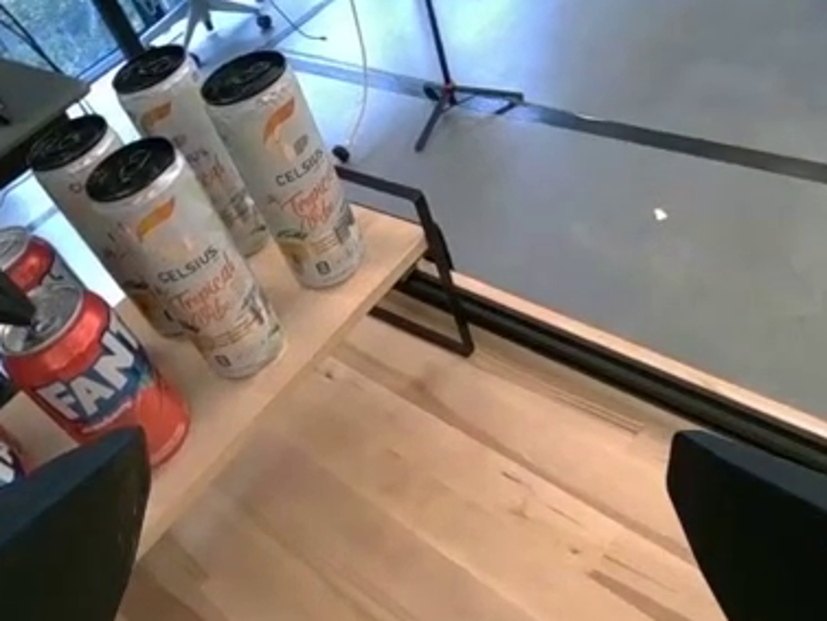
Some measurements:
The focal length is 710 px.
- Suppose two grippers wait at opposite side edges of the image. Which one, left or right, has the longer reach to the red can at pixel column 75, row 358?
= right
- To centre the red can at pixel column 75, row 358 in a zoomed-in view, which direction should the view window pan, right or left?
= left
